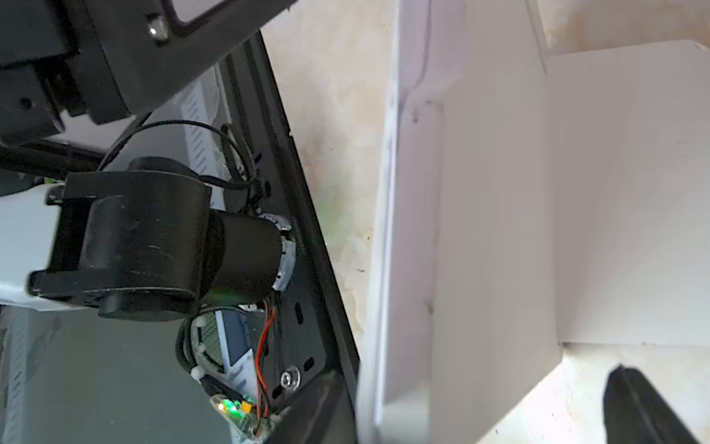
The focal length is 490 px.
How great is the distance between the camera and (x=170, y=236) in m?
0.336

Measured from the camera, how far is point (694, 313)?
218 mm

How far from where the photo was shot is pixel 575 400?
0.260 m

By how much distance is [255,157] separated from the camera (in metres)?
0.492

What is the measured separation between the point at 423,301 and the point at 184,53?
0.115 meters

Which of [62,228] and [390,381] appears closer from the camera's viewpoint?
[390,381]

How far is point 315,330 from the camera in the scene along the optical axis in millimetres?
392

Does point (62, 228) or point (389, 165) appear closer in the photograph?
point (389, 165)

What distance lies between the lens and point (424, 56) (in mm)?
94

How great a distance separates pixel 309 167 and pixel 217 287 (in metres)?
0.119

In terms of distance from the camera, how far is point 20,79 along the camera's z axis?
14.6 centimetres

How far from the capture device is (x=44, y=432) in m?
0.667

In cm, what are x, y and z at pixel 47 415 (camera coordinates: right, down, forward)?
(-31.3, 18.2, 67.1)

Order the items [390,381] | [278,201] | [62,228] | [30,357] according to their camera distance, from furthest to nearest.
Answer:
1. [30,357]
2. [278,201]
3. [62,228]
4. [390,381]

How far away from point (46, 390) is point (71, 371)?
0.171 ft

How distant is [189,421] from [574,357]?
0.343 metres

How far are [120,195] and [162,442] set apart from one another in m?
0.256

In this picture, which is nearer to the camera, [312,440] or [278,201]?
[312,440]

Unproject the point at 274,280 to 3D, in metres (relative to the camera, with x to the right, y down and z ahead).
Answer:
(-0.055, 0.038, 0.413)

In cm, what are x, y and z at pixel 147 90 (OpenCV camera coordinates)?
(-5.8, -3.7, 15.8)

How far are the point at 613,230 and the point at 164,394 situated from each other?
0.422m

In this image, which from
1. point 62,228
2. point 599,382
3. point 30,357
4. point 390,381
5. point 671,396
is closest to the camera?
point 390,381

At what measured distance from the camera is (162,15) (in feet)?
0.511
